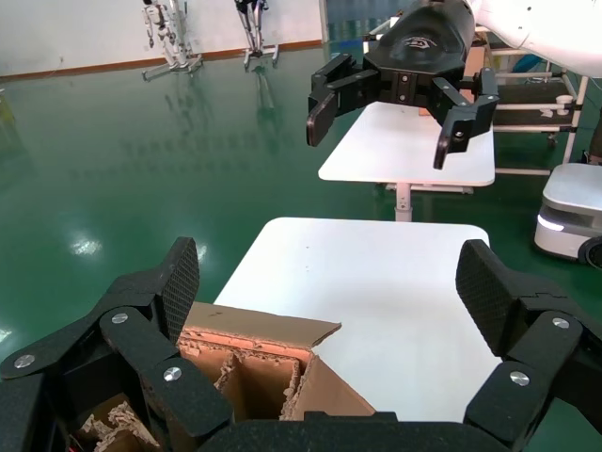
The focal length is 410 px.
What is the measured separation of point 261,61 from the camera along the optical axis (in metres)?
6.248

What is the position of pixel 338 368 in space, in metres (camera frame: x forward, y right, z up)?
(0.733, 0.067, -0.257)

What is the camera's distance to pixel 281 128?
12.625 ft

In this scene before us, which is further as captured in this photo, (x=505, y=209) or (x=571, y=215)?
(x=505, y=209)

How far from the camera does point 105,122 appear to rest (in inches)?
178.23

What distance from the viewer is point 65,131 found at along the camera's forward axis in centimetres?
441.7

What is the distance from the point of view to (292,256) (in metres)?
1.018

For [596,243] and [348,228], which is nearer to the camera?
[348,228]

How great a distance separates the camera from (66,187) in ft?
10.594

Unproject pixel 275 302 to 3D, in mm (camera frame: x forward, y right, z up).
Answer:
(889, -56, -166)

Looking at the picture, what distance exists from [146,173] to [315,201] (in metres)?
1.497

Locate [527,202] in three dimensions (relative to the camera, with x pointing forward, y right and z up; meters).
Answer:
(2.198, 1.227, 0.125)

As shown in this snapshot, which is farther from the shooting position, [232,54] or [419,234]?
[232,54]

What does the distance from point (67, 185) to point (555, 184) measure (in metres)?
3.333

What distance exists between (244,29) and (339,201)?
4791 millimetres

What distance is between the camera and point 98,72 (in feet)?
22.313

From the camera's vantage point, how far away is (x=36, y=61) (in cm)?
682.4

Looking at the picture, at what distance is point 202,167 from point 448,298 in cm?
276.9

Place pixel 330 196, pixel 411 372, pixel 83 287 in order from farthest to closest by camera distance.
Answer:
pixel 330 196 → pixel 83 287 → pixel 411 372

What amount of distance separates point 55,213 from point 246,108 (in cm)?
224.8

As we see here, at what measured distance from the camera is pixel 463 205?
226.0 cm

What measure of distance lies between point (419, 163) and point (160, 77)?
552.5 cm

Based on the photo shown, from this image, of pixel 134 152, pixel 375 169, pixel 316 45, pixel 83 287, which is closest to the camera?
pixel 375 169
